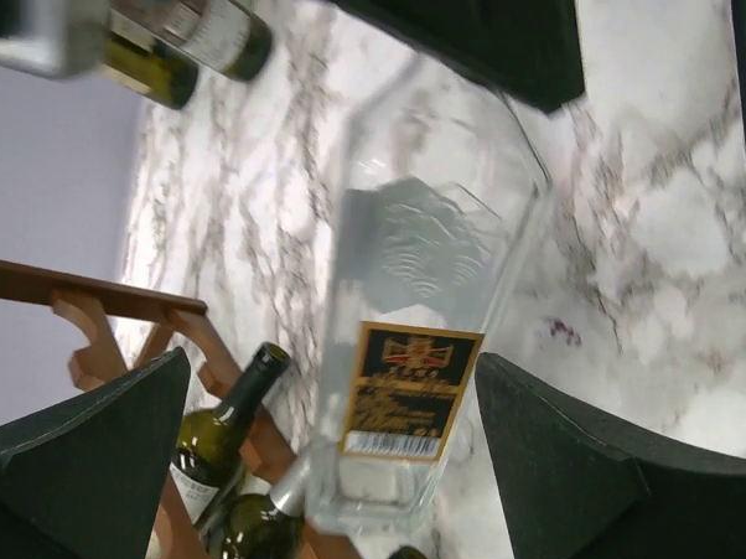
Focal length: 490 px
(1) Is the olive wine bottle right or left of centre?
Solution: left
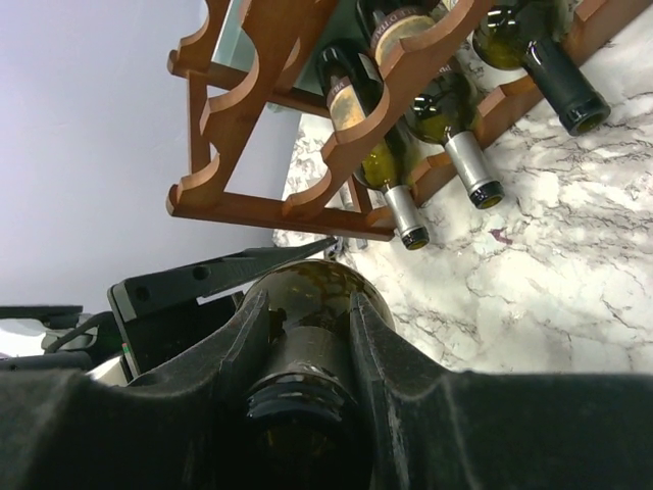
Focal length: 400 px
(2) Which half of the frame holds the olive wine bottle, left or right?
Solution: right
